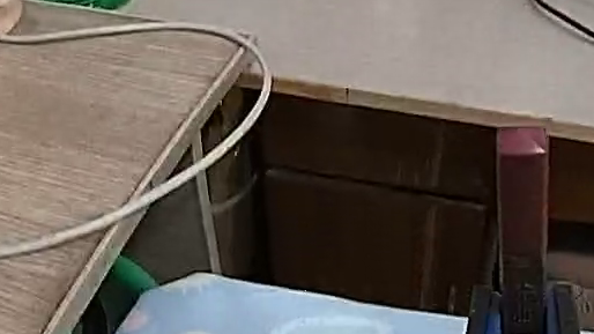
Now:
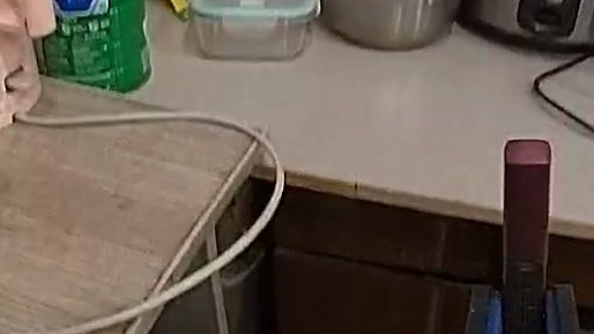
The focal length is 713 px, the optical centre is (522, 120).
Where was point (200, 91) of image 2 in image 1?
[186, 5]
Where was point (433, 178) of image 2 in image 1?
[428, 82]
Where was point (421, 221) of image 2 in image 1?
[417, 135]
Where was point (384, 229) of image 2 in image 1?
[378, 145]
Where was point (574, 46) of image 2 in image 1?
out of view
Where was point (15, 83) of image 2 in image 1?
out of view
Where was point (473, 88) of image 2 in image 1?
out of view
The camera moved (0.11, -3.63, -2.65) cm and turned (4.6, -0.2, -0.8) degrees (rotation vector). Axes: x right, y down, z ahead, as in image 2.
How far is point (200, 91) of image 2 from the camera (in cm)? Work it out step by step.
Match in image 1: (186, 5)
Lens distortion: too large to triangulate
Depth by eye ≈ 67.5 cm
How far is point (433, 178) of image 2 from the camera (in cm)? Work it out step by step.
Match in image 1: (428, 82)
Lens distortion: small
Corrected for the turn = (428, 82) rotated by (-4.6, 0.2, 0.8) degrees = (431, 138)
Shift in y = 138 - 178 = -40 px
Pixels from centre = 138 - 120 = 18 px
Depth = (focal length · move down - pixels from centre · move ahead) / shift = (713 · (-3.63) - 18 · (-2.65)) / (-40) = (-2588.19 - (-47.7)) / (-40) = -2540.49 / (-40) = 63.5 cm
